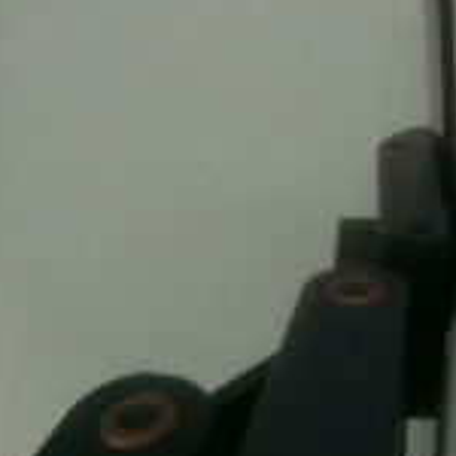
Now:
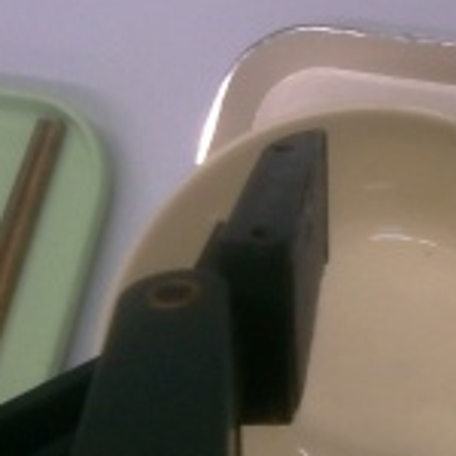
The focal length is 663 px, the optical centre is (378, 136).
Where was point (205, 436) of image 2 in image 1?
on the gripper
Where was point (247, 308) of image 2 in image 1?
on the gripper
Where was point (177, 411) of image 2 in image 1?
on the gripper
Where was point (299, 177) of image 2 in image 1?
on the gripper
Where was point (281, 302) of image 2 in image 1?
on the gripper
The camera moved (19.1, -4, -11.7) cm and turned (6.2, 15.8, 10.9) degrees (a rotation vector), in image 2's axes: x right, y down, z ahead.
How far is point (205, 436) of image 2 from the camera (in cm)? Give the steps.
Match in image 1: it moves with the camera, so can't triangulate
Estimated depth: about 5.1 cm
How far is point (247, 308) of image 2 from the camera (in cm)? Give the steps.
Match in image 1: it moves with the camera, so can't triangulate
Estimated depth: about 7.2 cm
